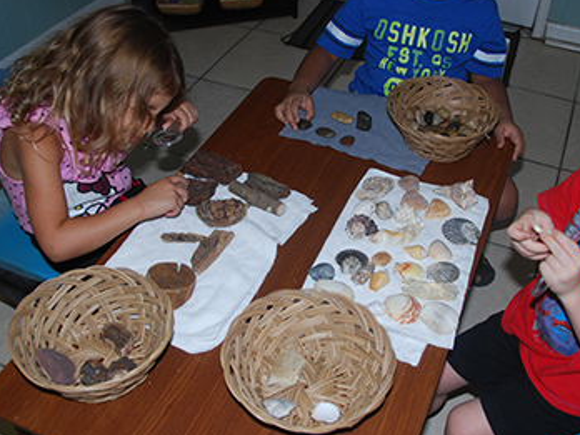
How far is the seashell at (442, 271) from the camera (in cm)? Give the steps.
Opposite edges: (426, 272), (460, 272)
Real size ~ 6.1 cm
Size in pixels = 460 - 426 = 34 px
Focal length ~ 610 px
Distance = focal length * real size / size in pixels = 610 * 6.1 / 34 = 109.4 cm
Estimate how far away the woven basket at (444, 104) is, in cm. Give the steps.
Opposite edges: (388, 113), (500, 113)
Real size ~ 26.0 cm
Size in pixels = 500 - 388 = 112 px
Distance = focal length * real size / size in pixels = 610 * 26.0 / 112 = 141.6 cm
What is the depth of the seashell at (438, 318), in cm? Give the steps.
Opposite edges: (419, 316), (458, 316)
Real size ~ 6.5 cm
Size in pixels = 458 - 419 = 39 px
Distance = focal length * real size / size in pixels = 610 * 6.5 / 39 = 101.7 cm
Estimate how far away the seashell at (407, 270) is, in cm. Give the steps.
Opposite edges: (394, 270), (423, 271)
Real size ~ 5.1 cm
Size in pixels = sqrt((423 - 394)**2 + (271 - 270)**2) = 29 px
Distance = focal length * real size / size in pixels = 610 * 5.1 / 29 = 107.3 cm
